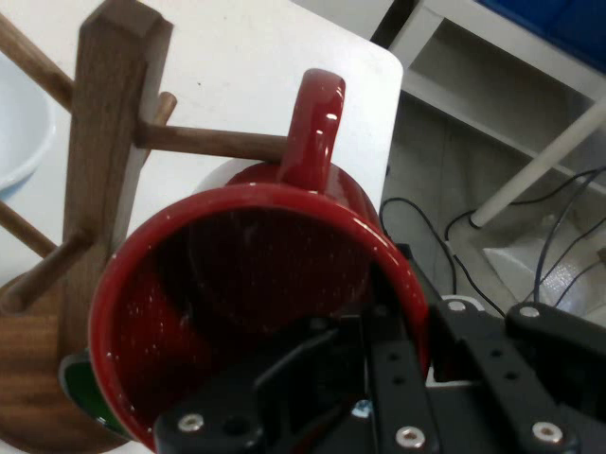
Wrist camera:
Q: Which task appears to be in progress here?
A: Hanging a mug on a rack, or removing it
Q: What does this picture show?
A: A black gripper is at a shiny red mug whose handle is at a peg of a wooden rack on a white table.
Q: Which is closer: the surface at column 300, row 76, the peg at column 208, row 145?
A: The peg at column 208, row 145.
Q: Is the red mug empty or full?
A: Empty
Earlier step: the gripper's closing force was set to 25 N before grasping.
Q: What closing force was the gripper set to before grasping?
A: 25 N
